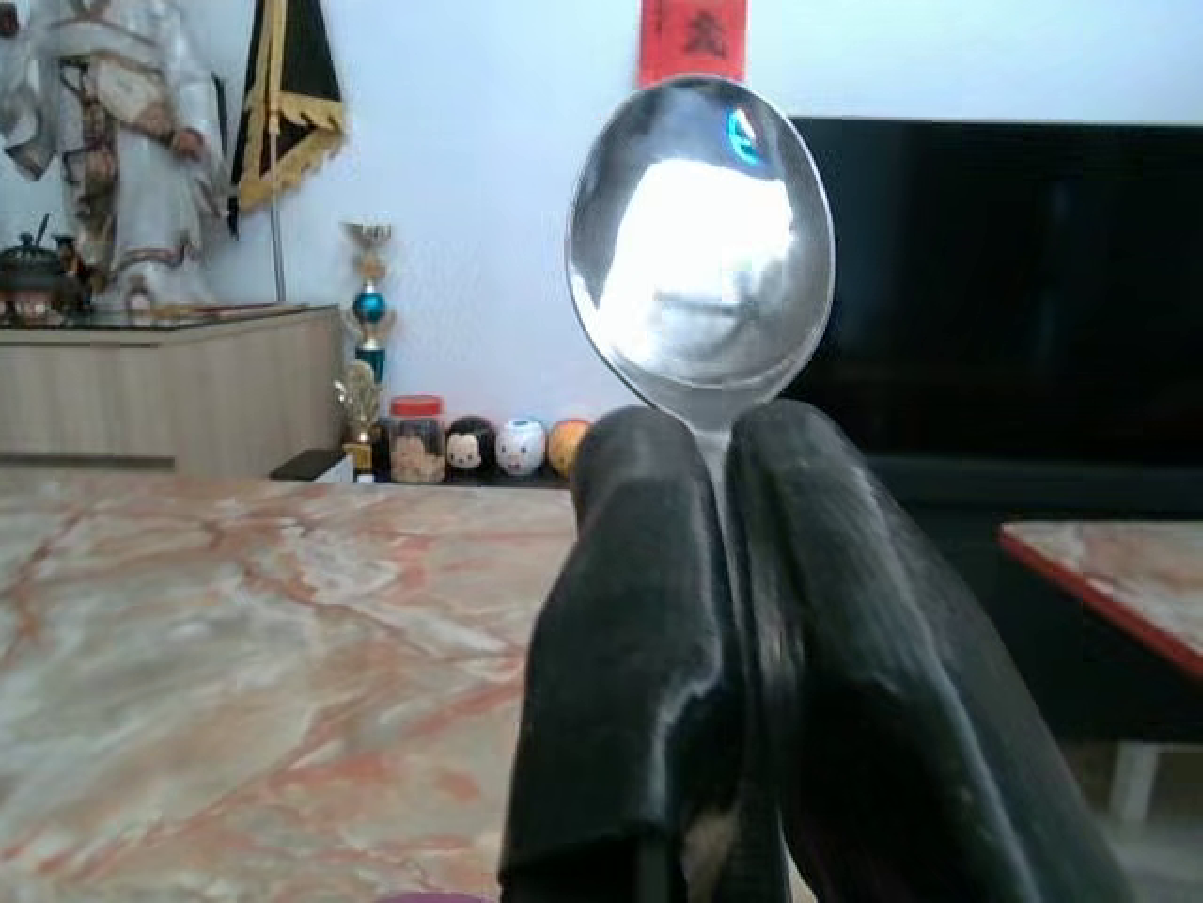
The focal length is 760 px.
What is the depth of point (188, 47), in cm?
138.7
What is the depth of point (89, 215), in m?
1.363
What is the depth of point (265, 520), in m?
0.783
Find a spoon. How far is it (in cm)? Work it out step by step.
Position in the image: (700, 234)
Endpoints: (583, 169), (824, 330)
Span in the image = √((824 − 583)² + (330 − 169)²) = 290 px
Actual span ≈ 4.4 cm
Distance from the camera = focal length × actual span / span in the image = 760 × 4.4 / 290 = 11.5 cm
